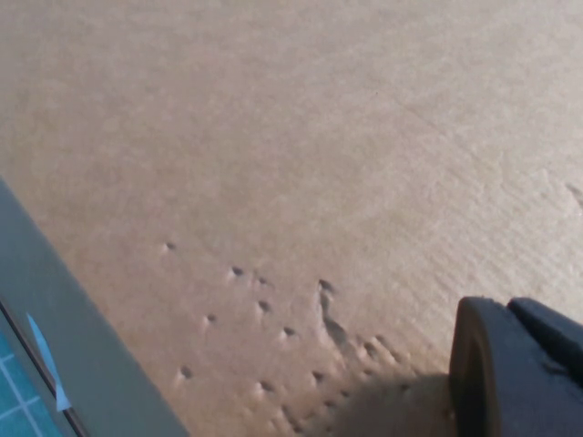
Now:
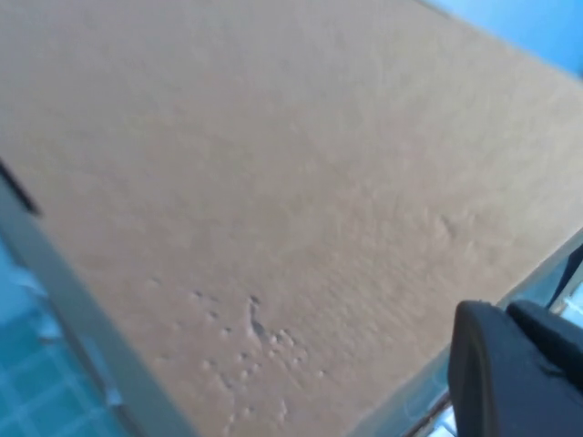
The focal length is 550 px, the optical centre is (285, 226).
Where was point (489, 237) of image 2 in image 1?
out of view
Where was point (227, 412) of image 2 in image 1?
out of view
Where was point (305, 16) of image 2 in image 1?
out of view
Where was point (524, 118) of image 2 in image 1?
out of view
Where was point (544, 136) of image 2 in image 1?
out of view
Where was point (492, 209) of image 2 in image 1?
out of view
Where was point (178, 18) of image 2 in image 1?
out of view
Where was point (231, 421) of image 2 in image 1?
out of view
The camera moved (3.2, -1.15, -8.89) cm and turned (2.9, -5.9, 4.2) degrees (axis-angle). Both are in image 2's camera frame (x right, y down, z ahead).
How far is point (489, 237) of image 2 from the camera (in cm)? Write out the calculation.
Match in image 1: out of view, so can't triangulate
Depth ≈ 23.7 cm
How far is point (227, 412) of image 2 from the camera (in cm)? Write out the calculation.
Match in image 1: out of view, so can't triangulate
Depth ≈ 18.8 cm
